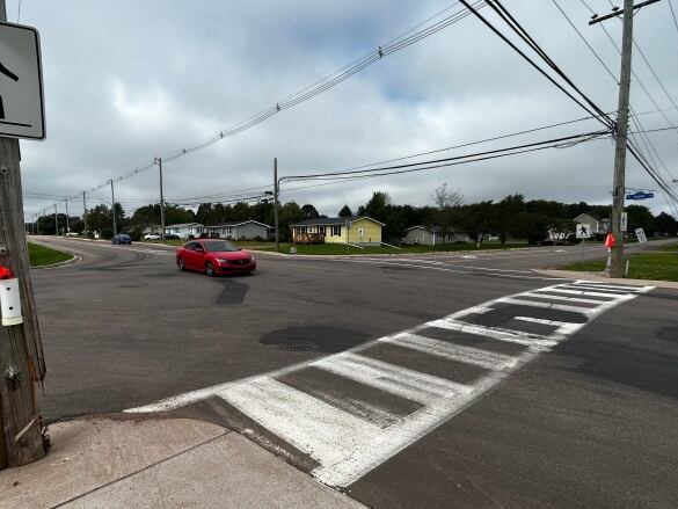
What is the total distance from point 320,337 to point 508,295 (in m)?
6.93

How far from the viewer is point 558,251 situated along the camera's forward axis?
160ft

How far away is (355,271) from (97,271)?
11.2 m

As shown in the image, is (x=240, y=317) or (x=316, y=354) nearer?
(x=316, y=354)

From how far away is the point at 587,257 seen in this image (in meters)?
33.3

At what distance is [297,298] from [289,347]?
4.38 m

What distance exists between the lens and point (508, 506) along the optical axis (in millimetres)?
2728

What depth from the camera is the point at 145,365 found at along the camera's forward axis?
5130mm

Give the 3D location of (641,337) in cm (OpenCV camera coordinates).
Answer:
(491, 137, 731)

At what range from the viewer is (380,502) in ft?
8.73

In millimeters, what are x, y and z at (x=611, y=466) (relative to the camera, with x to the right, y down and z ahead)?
(1994, 1569, 3278)

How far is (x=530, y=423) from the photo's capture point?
12.9 feet

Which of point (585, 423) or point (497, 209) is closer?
point (585, 423)

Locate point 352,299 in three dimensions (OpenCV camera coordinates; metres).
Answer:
(0.31, 1.15, 10.62)

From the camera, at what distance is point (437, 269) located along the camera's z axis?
67.7ft

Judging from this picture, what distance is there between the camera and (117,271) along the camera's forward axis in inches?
688

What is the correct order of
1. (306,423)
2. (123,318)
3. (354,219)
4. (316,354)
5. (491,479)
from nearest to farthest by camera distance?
(491,479) < (306,423) < (316,354) < (123,318) < (354,219)

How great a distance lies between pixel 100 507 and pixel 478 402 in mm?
3449

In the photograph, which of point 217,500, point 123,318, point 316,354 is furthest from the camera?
point 123,318

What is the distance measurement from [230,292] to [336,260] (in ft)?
53.8

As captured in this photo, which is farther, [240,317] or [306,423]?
[240,317]

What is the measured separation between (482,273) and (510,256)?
17031 mm

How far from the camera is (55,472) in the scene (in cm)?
263
